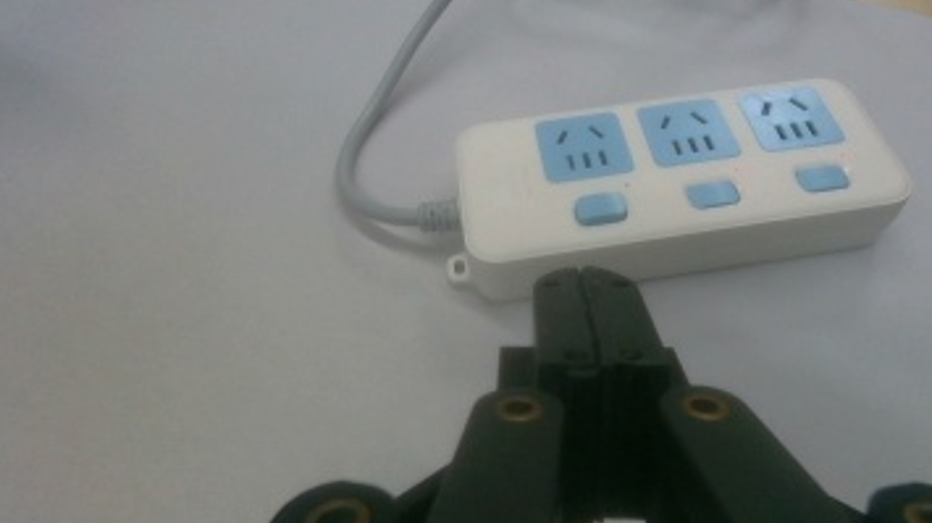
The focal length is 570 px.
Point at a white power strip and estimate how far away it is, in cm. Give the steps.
Location: (652, 190)
Endpoints: (463, 216), (895, 153)
Size in pixels = sqrt((895 - 463)**2 + (216 - 153)**2) = 437 px
True size ~ 16.6 cm
Distance from the camera = focal length * true size / size in pixels = 570 * 16.6 / 437 = 21.7 cm
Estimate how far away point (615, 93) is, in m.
0.286
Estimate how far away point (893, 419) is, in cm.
19.1
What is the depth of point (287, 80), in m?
0.303
